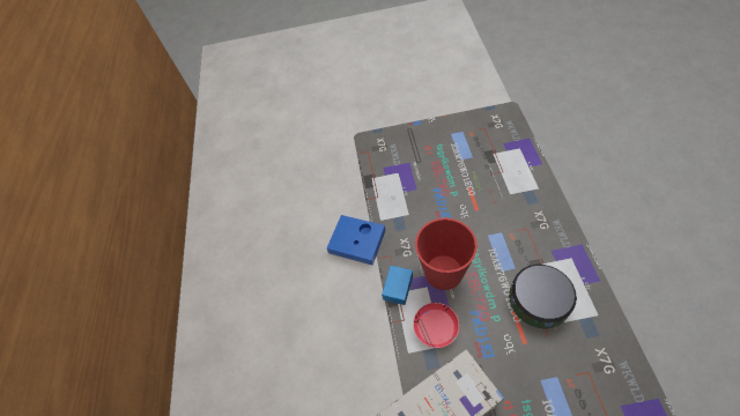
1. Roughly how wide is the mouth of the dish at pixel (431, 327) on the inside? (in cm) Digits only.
6.2
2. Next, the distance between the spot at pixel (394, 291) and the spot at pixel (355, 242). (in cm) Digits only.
10.9
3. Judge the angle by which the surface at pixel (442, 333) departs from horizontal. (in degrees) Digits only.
0
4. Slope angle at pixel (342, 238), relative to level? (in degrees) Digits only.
0
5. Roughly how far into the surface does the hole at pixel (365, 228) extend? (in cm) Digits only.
1.4
